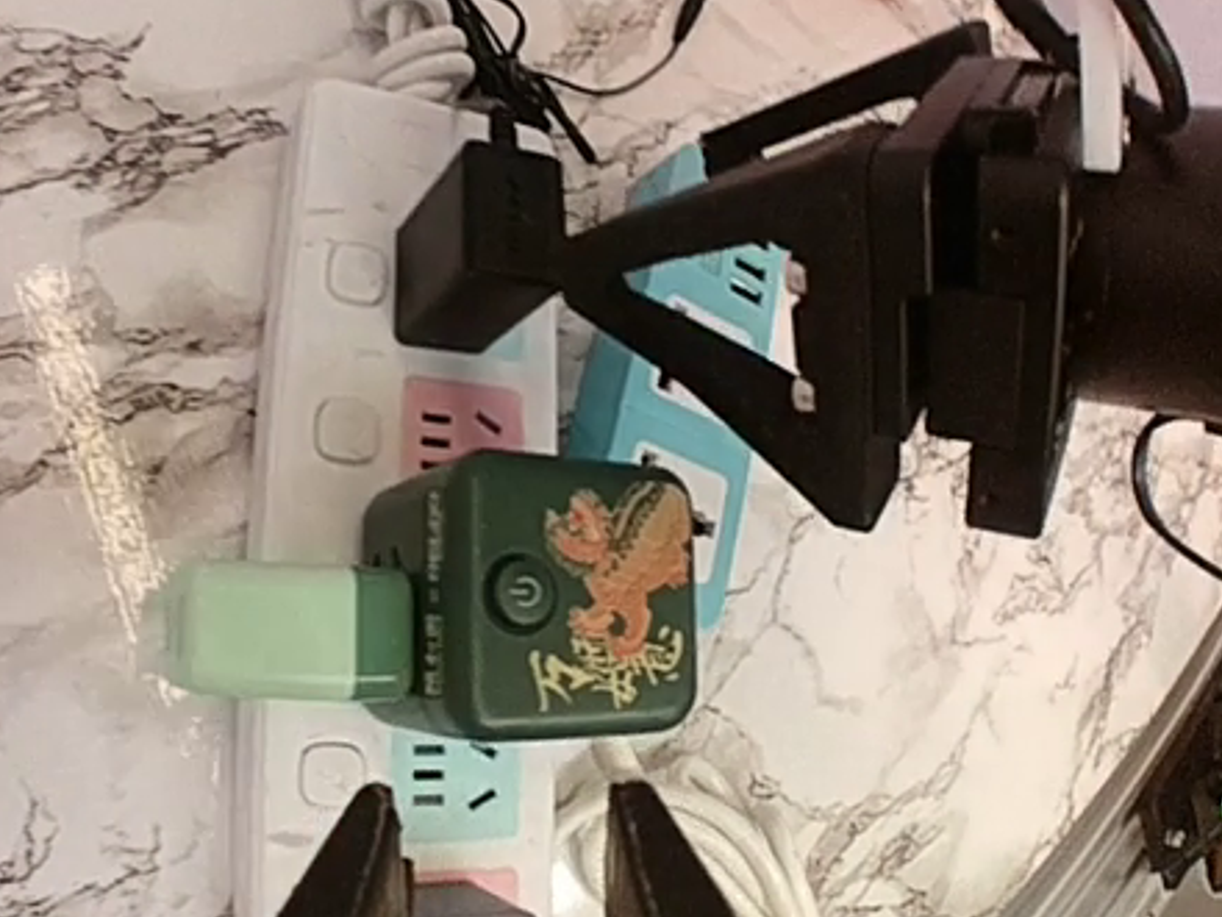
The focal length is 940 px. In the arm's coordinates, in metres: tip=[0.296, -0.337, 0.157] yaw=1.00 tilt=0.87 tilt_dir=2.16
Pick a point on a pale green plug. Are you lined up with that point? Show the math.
Pale green plug: at (273, 632)
Spot straight below the gripper: (278, 737)
Gap right in the picture ≈ -0.011 m
Gap up in the picture ≈ 0.024 m
Picture right, in the arm's axes = (cos(yaw), sin(yaw)) = (cos(1.00), sin(1.00)) = (0.540, 0.841)
Picture up, in the arm's axes = (-sin(yaw), cos(yaw)) = (-0.841, 0.540)
Move = gap right × picture right + gap up × picture up = -0.011 × (0.540, 0.841) + 0.024 × (-0.841, 0.540) = (-0.026, 0.004) m
Goal = tip + move = (0.296, -0.337) + (-0.026, 0.004) = (0.270, -0.333) m
Distance to move = √((-0.026)² + 0.004²) = 0.026 m
Lined up (within 0.02 m)? 0.026 ≥ 0.02, so no
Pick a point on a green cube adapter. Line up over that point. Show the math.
Green cube adapter: at (551, 596)
Spot straight below the gripper: (278, 737)
Gap right in the picture ≈ 0.039 m
Gap up in the picture ≈ 0.031 m
Picture right, in the arm's axes = (cos(yaw), sin(yaw)) = (cos(1.00), sin(1.00)) = (0.540, 0.841)
Picture up, in the arm's axes = (-sin(yaw), cos(yaw)) = (-0.841, 0.540)
Move = gap right × picture right + gap up × picture up = 0.039 × (0.540, 0.841) + 0.031 × (-0.841, 0.540) = (-0.005, 0.050) m
Goal = tip + move = (0.296, -0.337) + (-0.005, 0.050) = (0.291, -0.287) m
Distance to move = √((-0.005)² + 0.050²) = 0.050 m
Already lined up (within 0.02 m)? 0.050 ≥ 0.02, so no
